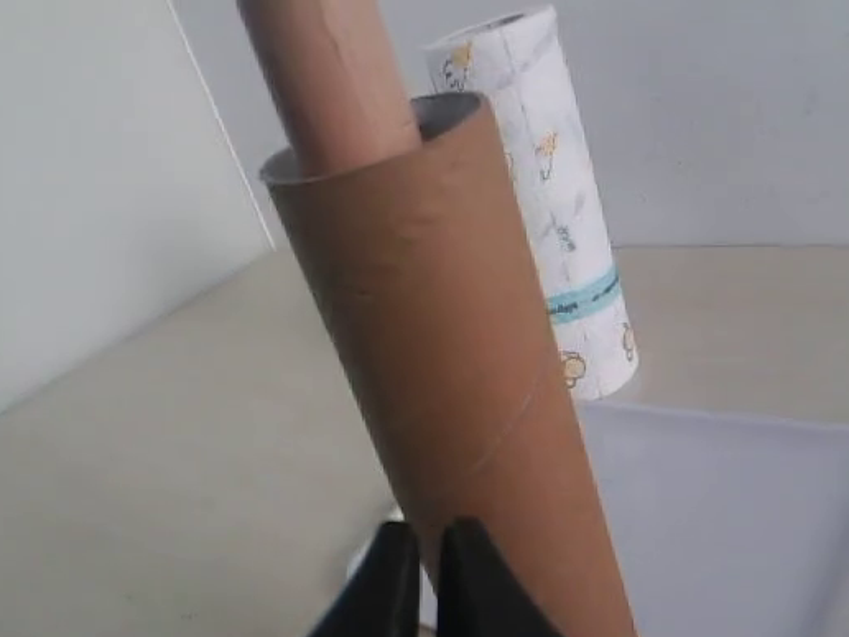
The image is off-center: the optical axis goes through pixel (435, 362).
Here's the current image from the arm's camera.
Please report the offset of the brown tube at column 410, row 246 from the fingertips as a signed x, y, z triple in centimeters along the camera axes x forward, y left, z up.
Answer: (3.7, 0.4, 5.4)
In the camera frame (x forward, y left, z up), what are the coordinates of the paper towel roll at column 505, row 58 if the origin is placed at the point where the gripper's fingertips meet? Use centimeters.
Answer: (34.5, -4.1, 20.5)
